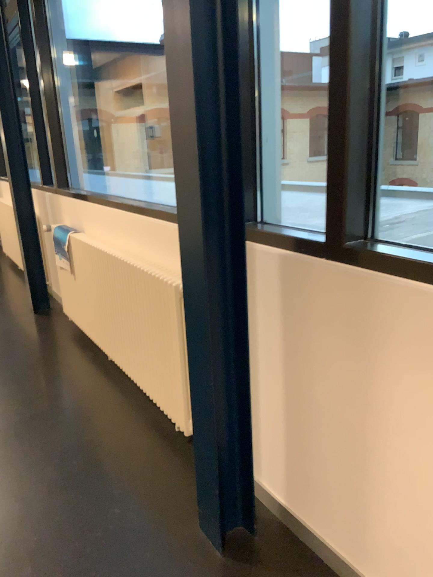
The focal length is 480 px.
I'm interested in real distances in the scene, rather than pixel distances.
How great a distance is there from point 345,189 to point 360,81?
0.91 ft

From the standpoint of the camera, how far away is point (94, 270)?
3.12 meters

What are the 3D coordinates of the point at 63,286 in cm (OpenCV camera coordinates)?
(-127, 3, 400)

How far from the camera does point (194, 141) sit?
1329mm

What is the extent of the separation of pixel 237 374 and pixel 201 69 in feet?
3.15

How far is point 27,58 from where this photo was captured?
150 inches

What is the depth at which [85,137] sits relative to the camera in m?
4.31

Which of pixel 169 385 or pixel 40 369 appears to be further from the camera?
pixel 40 369

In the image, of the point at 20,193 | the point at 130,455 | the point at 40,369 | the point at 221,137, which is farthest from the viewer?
the point at 20,193

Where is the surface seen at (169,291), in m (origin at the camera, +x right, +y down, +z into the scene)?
(-0.21, 0.04, 2.13)

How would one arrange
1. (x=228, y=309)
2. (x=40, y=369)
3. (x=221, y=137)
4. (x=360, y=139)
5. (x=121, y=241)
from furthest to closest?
(x=40, y=369), (x=121, y=241), (x=228, y=309), (x=221, y=137), (x=360, y=139)

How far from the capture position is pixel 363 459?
143 cm

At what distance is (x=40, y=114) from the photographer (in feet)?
13.3

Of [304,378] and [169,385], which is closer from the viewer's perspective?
[304,378]

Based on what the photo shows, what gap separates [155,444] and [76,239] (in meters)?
1.70

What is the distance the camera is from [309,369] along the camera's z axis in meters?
1.57

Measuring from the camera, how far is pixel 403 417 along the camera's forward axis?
1.25 meters

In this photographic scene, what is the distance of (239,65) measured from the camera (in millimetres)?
1433

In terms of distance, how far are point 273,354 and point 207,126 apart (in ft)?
2.74

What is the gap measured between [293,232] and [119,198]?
1576 mm

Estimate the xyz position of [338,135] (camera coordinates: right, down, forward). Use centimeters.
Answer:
(33, -40, 129)

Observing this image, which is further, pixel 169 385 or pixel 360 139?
pixel 169 385

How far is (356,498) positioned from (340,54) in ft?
4.21
